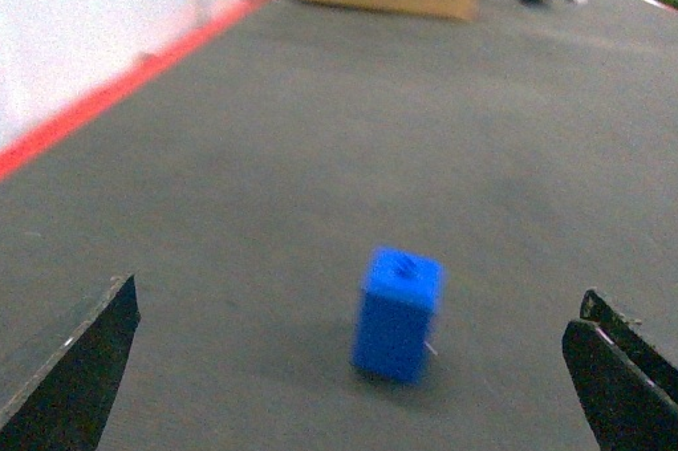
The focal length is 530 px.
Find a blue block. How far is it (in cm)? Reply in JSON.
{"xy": [404, 284], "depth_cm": 32.8}
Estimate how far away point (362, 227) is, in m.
0.508
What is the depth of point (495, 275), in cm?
45.7
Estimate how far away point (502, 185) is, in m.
0.606
